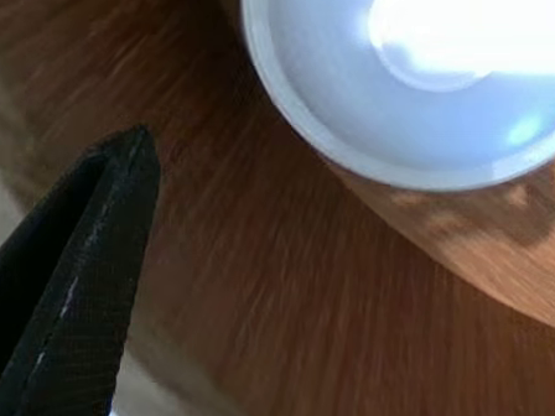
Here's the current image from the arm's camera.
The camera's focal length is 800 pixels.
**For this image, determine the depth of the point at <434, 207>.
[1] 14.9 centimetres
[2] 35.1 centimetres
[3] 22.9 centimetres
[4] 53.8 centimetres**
3

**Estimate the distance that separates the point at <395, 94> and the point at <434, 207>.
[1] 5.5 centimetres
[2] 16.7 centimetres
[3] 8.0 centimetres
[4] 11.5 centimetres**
3

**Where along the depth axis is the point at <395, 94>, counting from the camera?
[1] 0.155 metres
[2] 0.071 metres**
1

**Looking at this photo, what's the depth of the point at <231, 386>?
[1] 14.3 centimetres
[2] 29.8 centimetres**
1

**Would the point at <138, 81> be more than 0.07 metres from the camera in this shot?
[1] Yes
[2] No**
1

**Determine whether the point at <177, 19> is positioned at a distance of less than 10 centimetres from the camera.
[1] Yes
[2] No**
2

